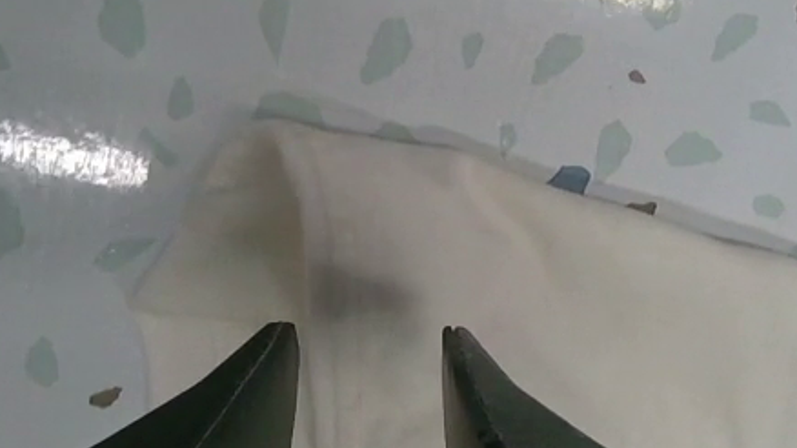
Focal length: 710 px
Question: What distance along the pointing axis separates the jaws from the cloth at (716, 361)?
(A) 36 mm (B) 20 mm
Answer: A

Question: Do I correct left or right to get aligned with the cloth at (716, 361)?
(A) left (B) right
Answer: B

